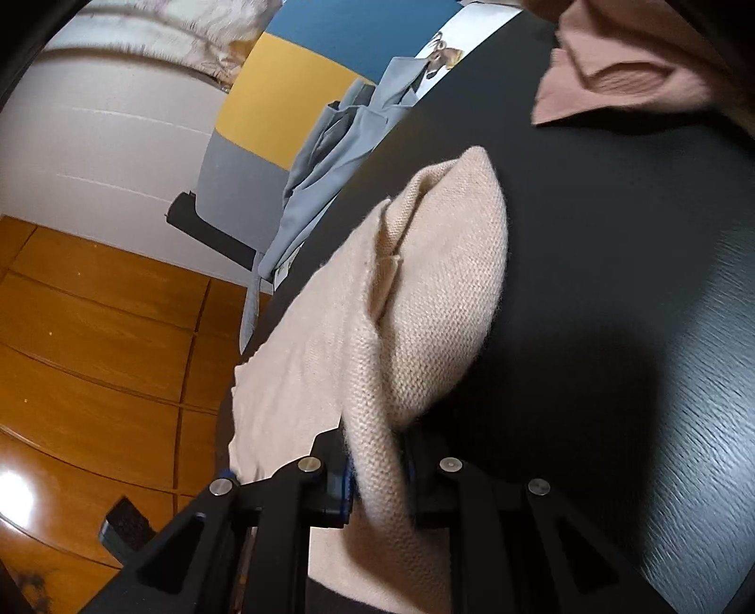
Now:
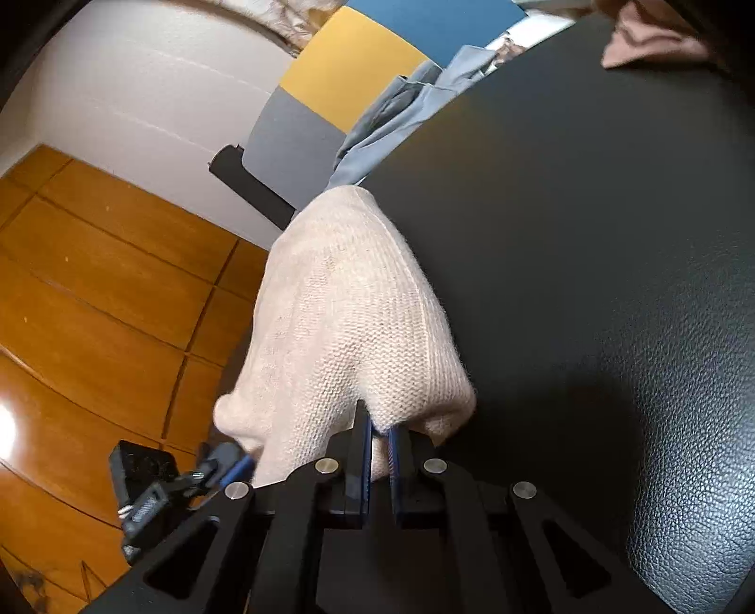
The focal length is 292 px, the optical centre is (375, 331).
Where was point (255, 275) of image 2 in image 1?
[233, 313]
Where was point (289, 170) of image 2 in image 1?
[241, 214]
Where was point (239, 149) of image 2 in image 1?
[192, 195]
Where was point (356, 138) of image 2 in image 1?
[298, 176]
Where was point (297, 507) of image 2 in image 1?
on the gripper
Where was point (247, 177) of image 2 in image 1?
[202, 225]
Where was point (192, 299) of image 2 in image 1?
[176, 350]
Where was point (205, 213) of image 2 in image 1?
[174, 259]
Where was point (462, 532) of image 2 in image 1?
on the gripper
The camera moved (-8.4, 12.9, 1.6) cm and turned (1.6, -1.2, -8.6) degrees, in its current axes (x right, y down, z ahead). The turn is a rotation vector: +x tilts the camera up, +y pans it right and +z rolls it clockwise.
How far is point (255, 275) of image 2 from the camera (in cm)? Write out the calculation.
In image 1: (233, 313)
Lens distortion: too large to triangulate
Depth ≈ 146.9 cm
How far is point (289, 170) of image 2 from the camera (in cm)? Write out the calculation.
In image 1: (241, 214)
Lens distortion: too large to triangulate
Depth ≈ 93.8 cm
